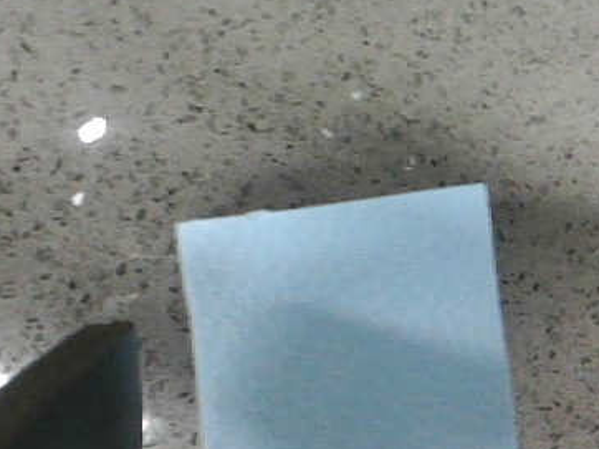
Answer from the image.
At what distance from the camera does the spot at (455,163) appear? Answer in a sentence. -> The estimated depth of the spot at (455,163) from the camera is 0.219 m.
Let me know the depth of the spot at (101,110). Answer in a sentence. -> The distance from the camera to the spot at (101,110) is 0.212 m.
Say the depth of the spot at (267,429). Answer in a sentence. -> Relative to the camera, the spot at (267,429) sits at a depth of 0.153 m.
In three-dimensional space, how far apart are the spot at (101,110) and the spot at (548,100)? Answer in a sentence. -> From the spot at (101,110) to the spot at (548,100) it is 0.121 m.
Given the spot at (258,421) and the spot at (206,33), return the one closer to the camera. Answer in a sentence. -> The nearer to the camera, of the spot at (258,421) and the spot at (206,33), is the spot at (258,421).
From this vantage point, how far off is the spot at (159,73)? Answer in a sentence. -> The camera is separated from the spot at (159,73) by 0.213 m.
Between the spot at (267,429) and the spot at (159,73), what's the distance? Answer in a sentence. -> The real-world distance between the spot at (267,429) and the spot at (159,73) is approximately 0.102 m.
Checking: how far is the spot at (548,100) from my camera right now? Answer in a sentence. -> Along the camera's viewing axis, the spot at (548,100) is 0.222 m out.
